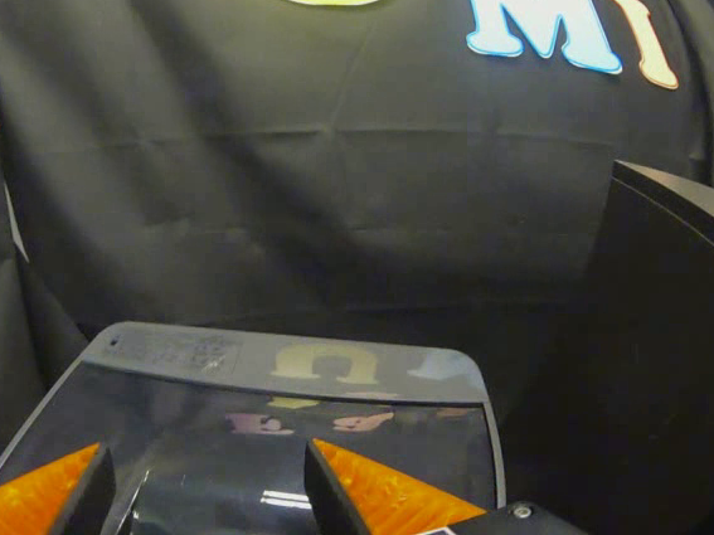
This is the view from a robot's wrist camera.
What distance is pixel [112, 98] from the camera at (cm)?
53.0 cm.
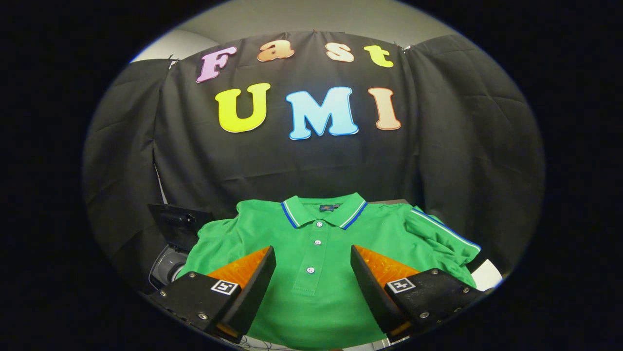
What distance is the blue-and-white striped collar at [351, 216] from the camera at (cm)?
25.6 cm.
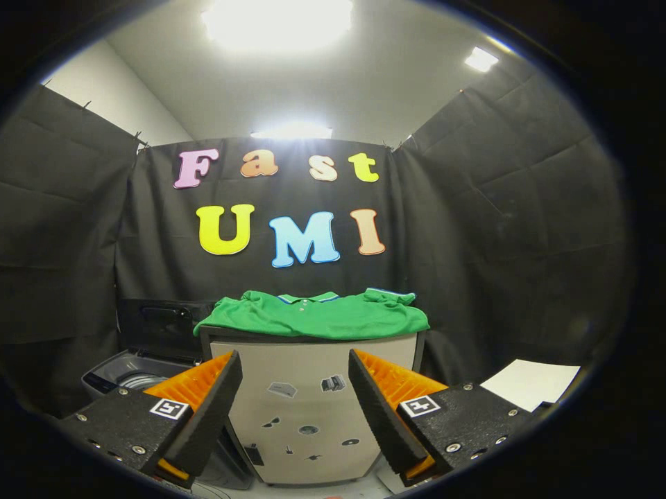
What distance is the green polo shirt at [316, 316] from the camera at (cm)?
39.2 cm.
